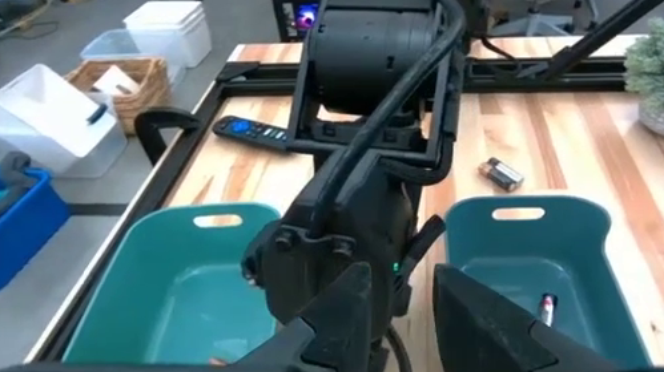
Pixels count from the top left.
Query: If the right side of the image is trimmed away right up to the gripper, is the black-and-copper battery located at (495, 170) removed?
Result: Yes.
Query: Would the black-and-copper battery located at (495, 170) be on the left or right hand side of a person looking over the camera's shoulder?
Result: Right.
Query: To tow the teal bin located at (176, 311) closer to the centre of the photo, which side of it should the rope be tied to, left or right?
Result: Right.
